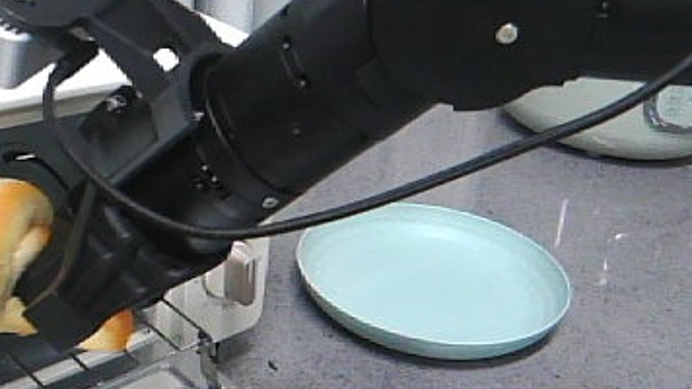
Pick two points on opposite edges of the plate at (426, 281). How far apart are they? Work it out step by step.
Physical size ≈ 19.2 cm
Edges: (298, 259), (568, 304)
Size in the image = sqrt((568 - 298)^2 + (304 - 259)^2) = 274 px
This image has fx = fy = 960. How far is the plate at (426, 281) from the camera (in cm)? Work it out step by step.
Distance = focal length * physical size / size in the image = 960 * 19.2 / 274 = 67.3 cm
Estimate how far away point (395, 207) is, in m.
0.75
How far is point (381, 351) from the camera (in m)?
0.62
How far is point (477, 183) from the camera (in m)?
0.86
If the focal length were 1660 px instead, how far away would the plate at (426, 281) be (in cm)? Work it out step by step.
Distance = focal length * physical size / size in the image = 1660 * 19.2 / 274 = 116.3 cm
